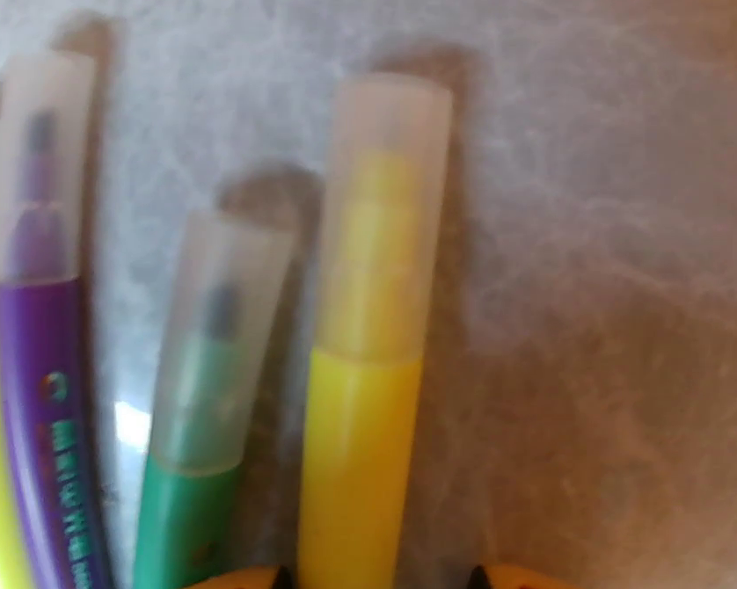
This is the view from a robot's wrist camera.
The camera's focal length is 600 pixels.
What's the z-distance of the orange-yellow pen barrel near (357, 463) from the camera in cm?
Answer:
7.7 centimetres
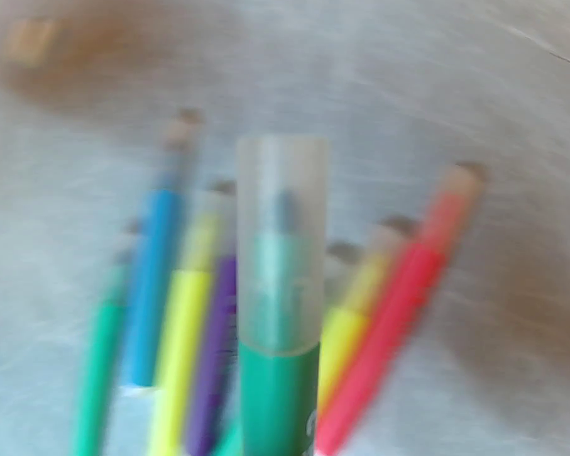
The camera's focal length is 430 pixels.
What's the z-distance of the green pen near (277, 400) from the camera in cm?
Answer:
7.0 centimetres
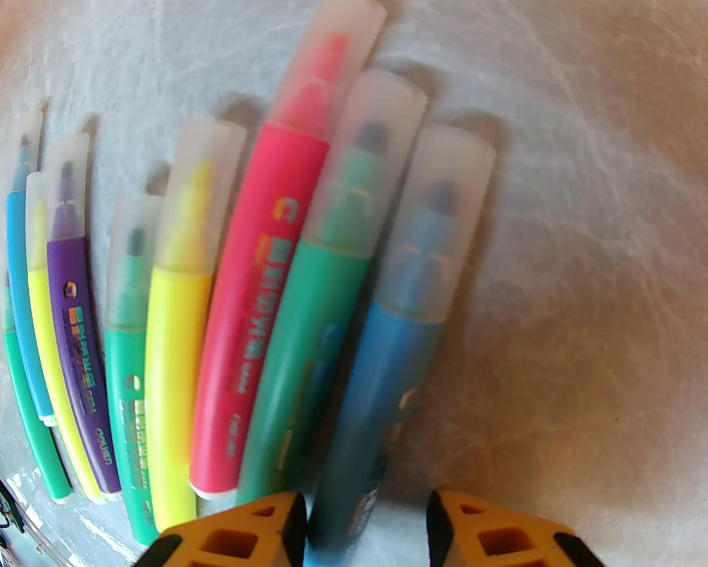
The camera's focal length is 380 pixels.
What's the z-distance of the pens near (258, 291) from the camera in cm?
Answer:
7.8 centimetres
